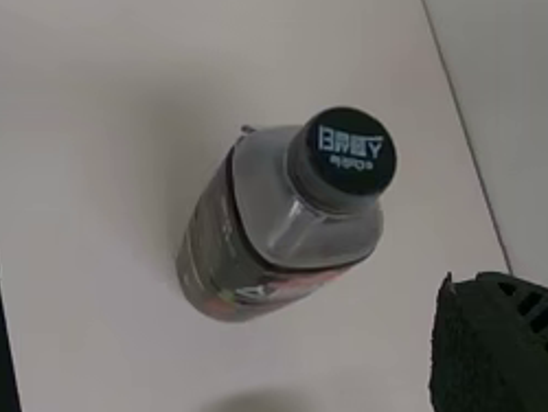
Question: Width of the black cap greater than 2 cm?
Answer: yes

Question: What's the range from the camera to the black cap? A rough figure will do.
Answer: approx. 33 cm

